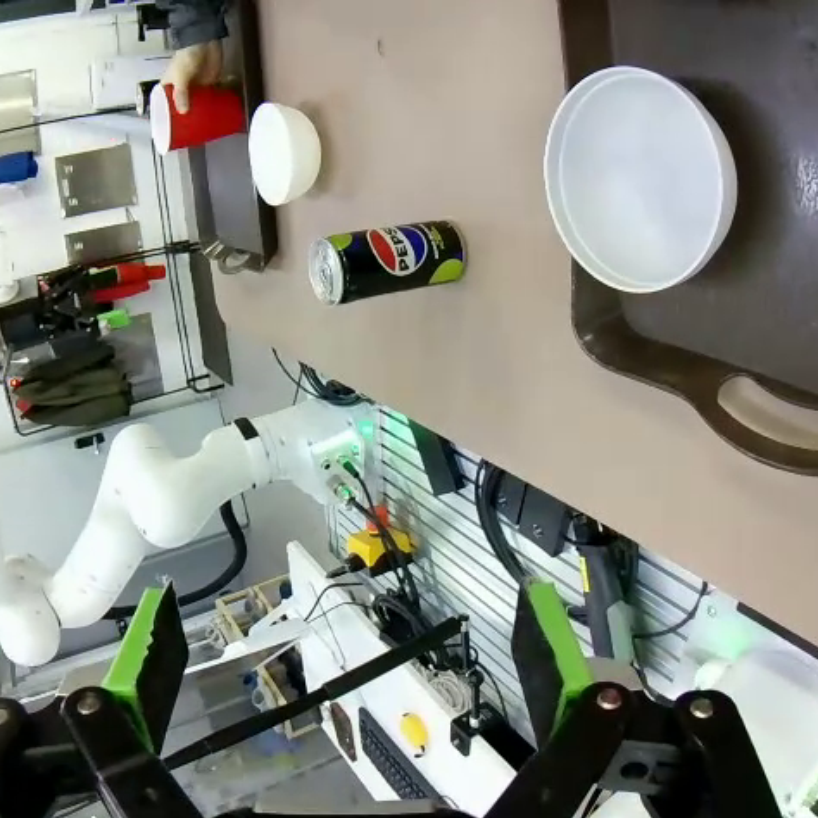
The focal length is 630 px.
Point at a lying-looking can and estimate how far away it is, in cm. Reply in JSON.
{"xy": [406, 257], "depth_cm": 45.2}
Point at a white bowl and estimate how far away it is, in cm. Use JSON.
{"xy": [639, 163], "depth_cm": 30.3}
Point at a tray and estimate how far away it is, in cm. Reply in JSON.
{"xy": [782, 311], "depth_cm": 25.8}
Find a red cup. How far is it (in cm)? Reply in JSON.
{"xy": [214, 116], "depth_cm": 74.3}
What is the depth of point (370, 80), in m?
0.517
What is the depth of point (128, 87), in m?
3.137
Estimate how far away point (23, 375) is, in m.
3.582
